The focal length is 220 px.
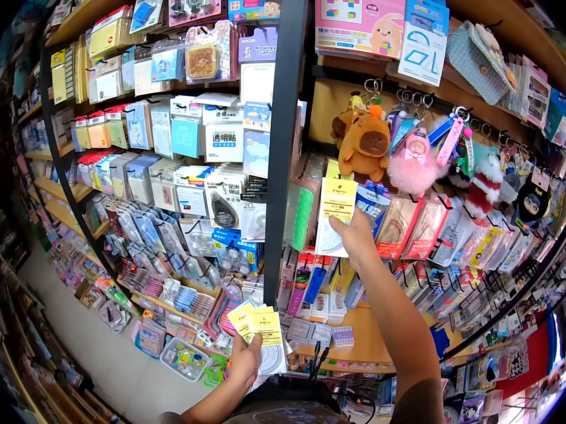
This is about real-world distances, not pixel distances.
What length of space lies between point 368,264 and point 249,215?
0.915 feet

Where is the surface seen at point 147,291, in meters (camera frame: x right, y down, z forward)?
(-0.662, 0.392, 0.868)

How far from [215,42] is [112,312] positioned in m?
1.93

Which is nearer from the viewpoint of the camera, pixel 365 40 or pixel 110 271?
pixel 365 40

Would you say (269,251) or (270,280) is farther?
(270,280)

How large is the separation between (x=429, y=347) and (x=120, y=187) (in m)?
0.86

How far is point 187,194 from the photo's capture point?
50.9cm

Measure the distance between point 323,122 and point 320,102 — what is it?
0.06 metres

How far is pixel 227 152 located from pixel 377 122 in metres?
0.29

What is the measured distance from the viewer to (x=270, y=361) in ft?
1.22

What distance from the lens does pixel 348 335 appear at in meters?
0.78

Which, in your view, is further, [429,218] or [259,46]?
[429,218]

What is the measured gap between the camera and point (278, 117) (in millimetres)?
264

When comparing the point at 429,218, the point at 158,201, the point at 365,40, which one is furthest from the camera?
the point at 158,201

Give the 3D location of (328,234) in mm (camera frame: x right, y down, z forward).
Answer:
(82, 40, 386)

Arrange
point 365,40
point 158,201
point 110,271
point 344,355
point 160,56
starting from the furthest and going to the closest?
point 110,271 > point 344,355 > point 158,201 > point 160,56 > point 365,40

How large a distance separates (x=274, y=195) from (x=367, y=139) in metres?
0.17

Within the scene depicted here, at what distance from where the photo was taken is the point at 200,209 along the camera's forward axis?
1.720ft

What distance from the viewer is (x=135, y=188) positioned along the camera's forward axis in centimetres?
54.0

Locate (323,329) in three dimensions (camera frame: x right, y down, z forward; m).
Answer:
(0.177, 0.515, 0.841)

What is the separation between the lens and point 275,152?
0.964ft

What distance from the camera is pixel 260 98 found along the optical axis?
34.4cm

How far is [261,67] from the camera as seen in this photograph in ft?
1.04
